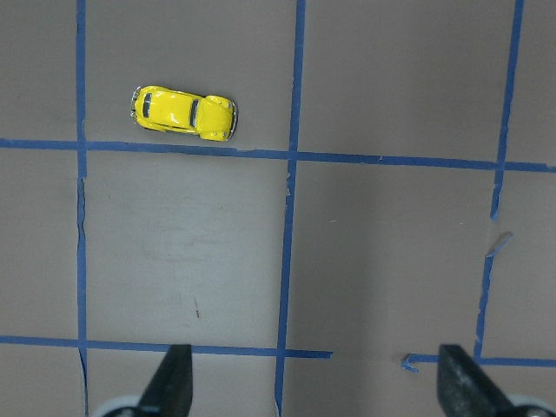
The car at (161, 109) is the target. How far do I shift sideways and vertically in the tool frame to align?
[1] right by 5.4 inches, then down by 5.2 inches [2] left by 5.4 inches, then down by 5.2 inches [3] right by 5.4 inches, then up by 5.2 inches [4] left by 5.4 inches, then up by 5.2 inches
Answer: [4] left by 5.4 inches, then up by 5.2 inches
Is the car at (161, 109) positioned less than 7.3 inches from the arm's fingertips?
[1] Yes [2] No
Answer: [2] No
